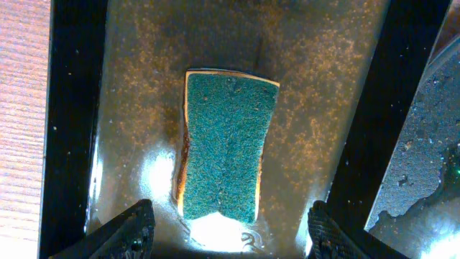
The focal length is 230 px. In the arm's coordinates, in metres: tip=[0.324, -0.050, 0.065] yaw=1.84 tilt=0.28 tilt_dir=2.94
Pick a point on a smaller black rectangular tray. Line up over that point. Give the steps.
Smaller black rectangular tray: pixel (129, 85)
Spot straight below the gripper: (220, 172)
Offset right in the picture ~ -0.056 m
Offset up in the picture ~ 0.049 m
Picture right, in the arm's axes = (cos(yaw), sin(yaw)) = (cos(1.84), sin(1.84)) = (-0.266, 0.964)
Picture up, in the arm's axes = (-sin(yaw), cos(yaw)) = (-0.964, -0.266)
Move = offset right * picture right + offset up * picture up = -0.056 * (-0.266, 0.964) + 0.049 * (-0.964, -0.266) = (-0.032, -0.067) m
New position = tip + move = (0.324, -0.050) + (-0.032, -0.067) = (0.292, -0.117) m
Length of the move = sqrt((-0.032)**2 + (-0.067)**2) = 0.074 m
Already lined up (within 0.02 m)? 0.074 >= 0.02, so no
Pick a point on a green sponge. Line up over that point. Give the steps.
Green sponge: pixel (229, 144)
Spot straight below the gripper: (220, 172)
Offset right in the picture ~ 0.005 m
Offset up in the picture ~ 0.017 m
Picture right, in the arm's axes = (cos(yaw), sin(yaw)) = (cos(1.84), sin(1.84)) = (-0.266, 0.964)
Picture up, in the arm's axes = (-sin(yaw), cos(yaw)) = (-0.964, -0.266)
Move = offset right * picture right + offset up * picture up = 0.005 * (-0.266, 0.964) + 0.017 * (-0.964, -0.266) = (-0.018, 0.000) m
New position = tip + move = (0.324, -0.050) + (-0.018, 0.000) = (0.306, -0.050) m
Length of the move = sqrt((-0.018)**2 + 0.000**2) = 0.018 m
Already lined up (within 0.02 m)? 0.018 < 0.02, so yes
